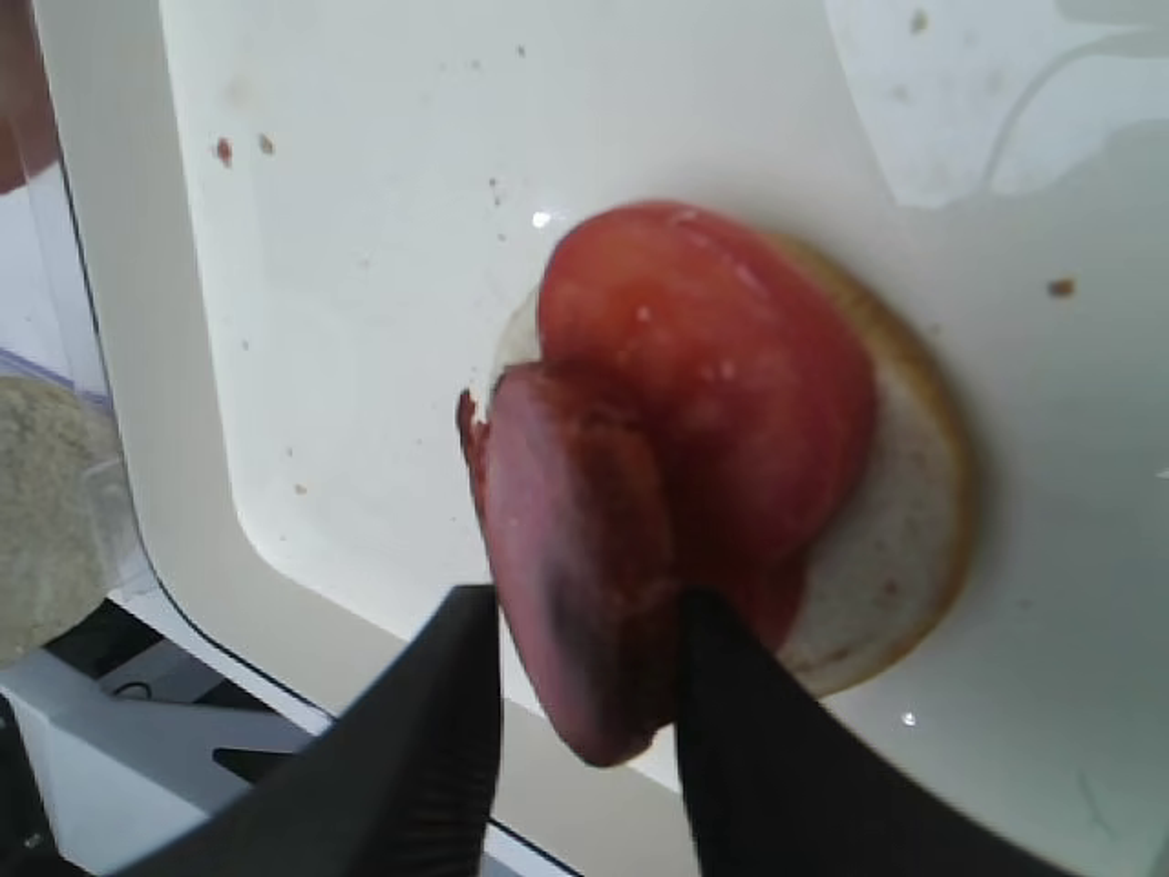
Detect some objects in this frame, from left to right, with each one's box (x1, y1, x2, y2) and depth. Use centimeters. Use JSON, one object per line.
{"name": "white tray", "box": [38, 0, 1169, 877], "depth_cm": 20.0}
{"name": "round bread slice", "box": [490, 234, 977, 696], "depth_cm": 13.5}
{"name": "red tomato slice", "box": [539, 203, 875, 607], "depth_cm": 12.4}

